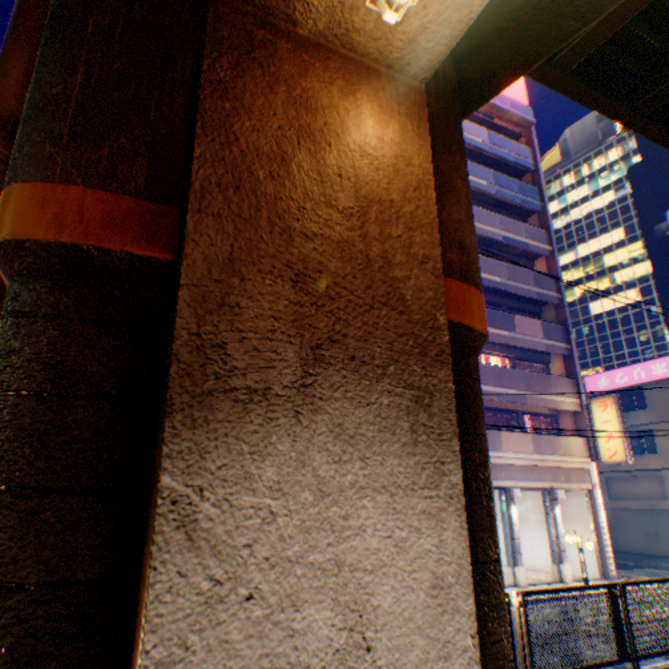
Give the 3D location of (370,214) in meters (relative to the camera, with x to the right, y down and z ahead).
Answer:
(0.20, -0.68, 2.56)

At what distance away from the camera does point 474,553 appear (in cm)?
257

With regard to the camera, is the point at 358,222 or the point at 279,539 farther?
the point at 358,222

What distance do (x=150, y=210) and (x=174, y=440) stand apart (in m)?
1.31

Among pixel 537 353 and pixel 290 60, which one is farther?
pixel 537 353

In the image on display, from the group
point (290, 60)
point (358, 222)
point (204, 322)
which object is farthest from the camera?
point (290, 60)

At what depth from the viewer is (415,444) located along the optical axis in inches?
85.5

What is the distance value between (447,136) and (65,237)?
306 cm

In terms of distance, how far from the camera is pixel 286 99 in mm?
2561

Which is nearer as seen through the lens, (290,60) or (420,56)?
(290,60)

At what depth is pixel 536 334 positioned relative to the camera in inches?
956

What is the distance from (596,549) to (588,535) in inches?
28.4

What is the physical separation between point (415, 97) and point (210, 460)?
2798 millimetres

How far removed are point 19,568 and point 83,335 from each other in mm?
1026

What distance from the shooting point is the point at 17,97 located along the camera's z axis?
2570 mm

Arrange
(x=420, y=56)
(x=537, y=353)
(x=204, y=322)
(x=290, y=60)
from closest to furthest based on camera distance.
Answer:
(x=204, y=322), (x=290, y=60), (x=420, y=56), (x=537, y=353)

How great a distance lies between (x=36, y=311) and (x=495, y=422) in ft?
78.4

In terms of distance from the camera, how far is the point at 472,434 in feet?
9.52

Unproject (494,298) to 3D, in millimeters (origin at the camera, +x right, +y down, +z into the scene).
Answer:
(9144, -1959, 25798)

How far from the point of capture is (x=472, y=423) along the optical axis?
293 cm

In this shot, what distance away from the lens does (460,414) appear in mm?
2893

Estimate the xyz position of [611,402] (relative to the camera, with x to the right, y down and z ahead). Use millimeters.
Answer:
(13872, 3538, 22555)

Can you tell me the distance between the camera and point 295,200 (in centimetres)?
234
